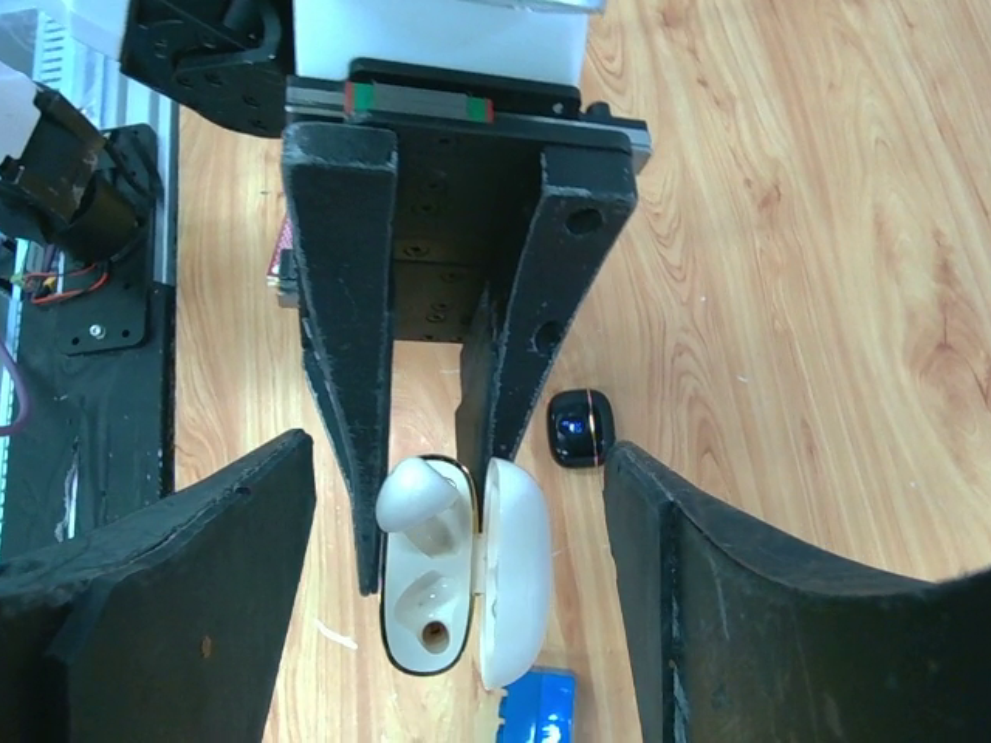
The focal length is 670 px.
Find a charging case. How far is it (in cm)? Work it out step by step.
Pixel: (465, 542)
Edges: (383, 573), (552, 573)
Size in pixels = 552 - 383 = 169 px
True size ≈ 4.1 cm
Distance = focal length × true size / size in pixels = 670 × 4.1 / 169 = 16.3 cm
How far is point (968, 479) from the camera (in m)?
0.431
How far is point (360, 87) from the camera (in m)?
0.130
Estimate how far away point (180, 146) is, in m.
0.560
